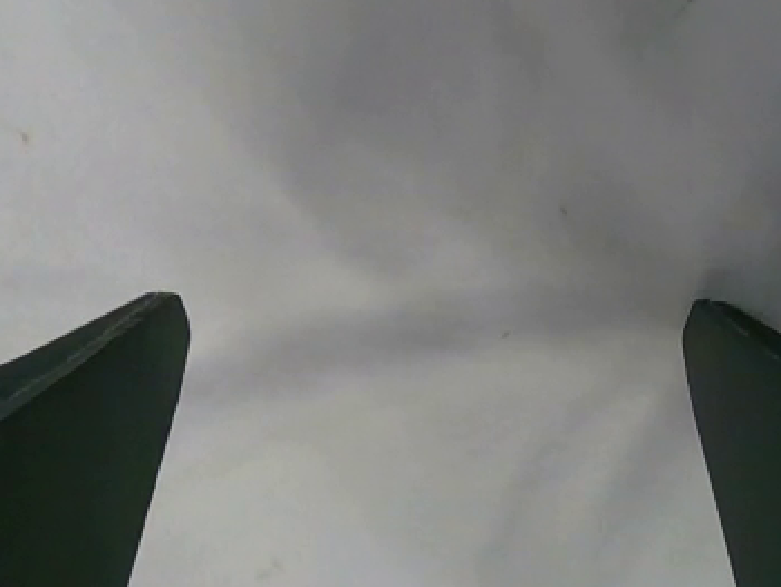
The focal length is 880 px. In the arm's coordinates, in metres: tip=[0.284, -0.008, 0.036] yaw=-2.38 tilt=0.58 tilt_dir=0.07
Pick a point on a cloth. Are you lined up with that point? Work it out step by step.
Cloth: at (449, 27)
Where the gripper would land: (487, 249)
Error right in the image ~ -0.007 m
Error up in the image ~ 0.043 m
Image right, in the arm's axes = (cos(yaw), sin(yaw)) = (cos(-2.38), sin(-2.38)) = (-0.724, -0.690)
Image up, in the arm's axes = (-sin(yaw), cos(yaw)) = (0.690, -0.724)
Move = error right * image right + error up * image up = -0.007 * (-0.724, -0.690) + 0.043 * (0.690, -0.724) = (0.035, -0.026) m
Target = tip + move = (0.284, -0.008) + (0.035, -0.026) = (0.319, -0.034) m
Length of the move = sqrt(0.035**2 + (-0.026)**2) = 0.044 m
Lined up (within 0.02 m)? 0.044 >= 0.02, so no
